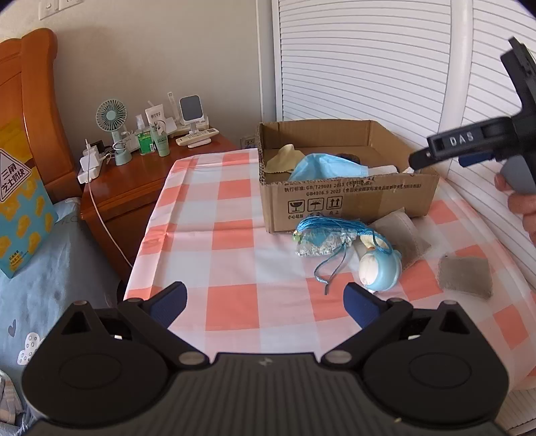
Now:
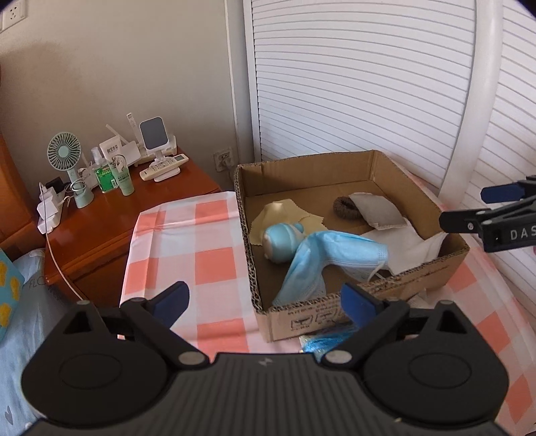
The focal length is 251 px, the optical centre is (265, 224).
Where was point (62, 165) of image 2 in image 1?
[108, 127]
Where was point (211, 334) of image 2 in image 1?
[225, 228]
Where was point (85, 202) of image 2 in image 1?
[124, 161]
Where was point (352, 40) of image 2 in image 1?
[359, 38]
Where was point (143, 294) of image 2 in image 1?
[174, 204]
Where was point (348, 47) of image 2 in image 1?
[356, 44]
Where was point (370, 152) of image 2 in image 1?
[367, 121]
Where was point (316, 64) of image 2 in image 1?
[331, 60]
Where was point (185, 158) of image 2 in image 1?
[216, 131]
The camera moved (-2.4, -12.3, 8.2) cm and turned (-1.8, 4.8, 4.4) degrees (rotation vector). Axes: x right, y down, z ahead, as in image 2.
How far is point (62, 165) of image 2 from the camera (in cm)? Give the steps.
In image 1: (108, 127)
Lens distortion: too large to triangulate
Estimated depth: about 47.3 cm
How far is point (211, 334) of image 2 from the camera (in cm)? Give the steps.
In image 1: (225, 228)
Lens distortion: too large to triangulate
Estimated depth: about 25.6 cm
